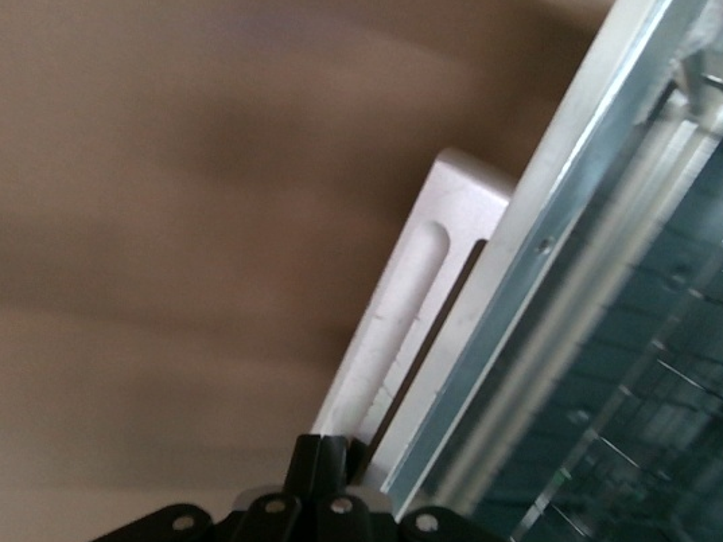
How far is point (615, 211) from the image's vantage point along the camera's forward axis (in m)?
0.187

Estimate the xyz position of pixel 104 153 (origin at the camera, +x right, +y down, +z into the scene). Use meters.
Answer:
(-0.102, -0.047, 0.206)

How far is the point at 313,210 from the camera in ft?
0.783

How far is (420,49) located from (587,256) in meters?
0.109

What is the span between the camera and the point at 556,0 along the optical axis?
0.730 ft

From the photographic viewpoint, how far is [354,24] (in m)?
0.207

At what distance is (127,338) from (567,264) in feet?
0.649

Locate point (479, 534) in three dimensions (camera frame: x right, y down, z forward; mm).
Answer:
(23, 51, 98)

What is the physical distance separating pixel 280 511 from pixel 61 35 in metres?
0.180

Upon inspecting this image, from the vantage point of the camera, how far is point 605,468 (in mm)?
250

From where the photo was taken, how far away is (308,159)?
0.745ft

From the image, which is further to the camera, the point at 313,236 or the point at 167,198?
the point at 313,236

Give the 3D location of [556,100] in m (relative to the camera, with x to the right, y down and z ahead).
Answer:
(0.092, -0.081, 0.244)

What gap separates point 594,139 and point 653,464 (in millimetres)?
211

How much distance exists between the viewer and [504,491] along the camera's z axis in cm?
23.2

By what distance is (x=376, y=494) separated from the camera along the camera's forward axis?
11.9 cm

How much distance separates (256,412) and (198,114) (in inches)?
6.27

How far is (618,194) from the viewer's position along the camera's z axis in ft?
0.605

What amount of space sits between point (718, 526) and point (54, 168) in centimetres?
36.6

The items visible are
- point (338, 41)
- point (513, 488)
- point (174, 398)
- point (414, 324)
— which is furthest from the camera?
point (174, 398)

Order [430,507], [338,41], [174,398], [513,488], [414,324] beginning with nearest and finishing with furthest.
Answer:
[430,507] < [414,324] < [338,41] < [513,488] < [174,398]

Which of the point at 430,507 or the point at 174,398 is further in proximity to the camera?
the point at 174,398

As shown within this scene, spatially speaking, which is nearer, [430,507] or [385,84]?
[430,507]
